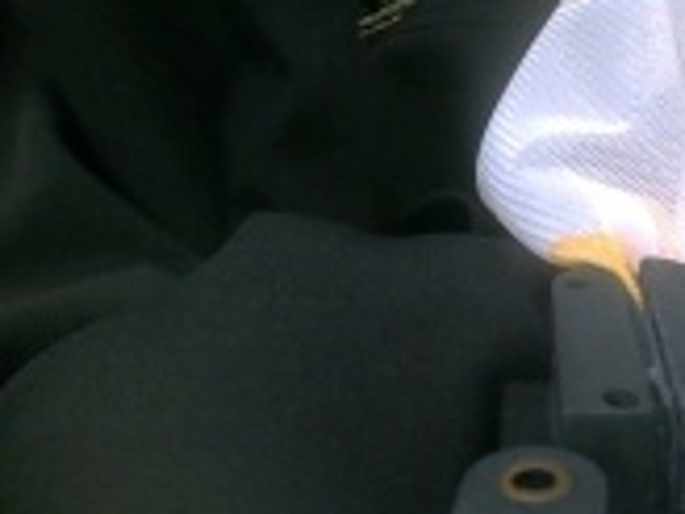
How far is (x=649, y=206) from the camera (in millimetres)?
136

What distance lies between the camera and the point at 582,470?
0.070 m

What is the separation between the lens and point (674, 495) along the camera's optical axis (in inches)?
2.99

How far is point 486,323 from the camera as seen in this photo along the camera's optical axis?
11.1cm

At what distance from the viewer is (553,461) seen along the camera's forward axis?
0.235 feet

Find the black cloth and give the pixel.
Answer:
[210,386]

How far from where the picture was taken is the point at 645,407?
0.077 m

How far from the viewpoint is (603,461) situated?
0.078 meters

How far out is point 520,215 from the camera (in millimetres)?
133

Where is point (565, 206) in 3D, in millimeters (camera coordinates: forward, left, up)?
(132, -33, 8)

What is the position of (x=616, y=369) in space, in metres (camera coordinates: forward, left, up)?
(0.083, -0.026, -0.011)
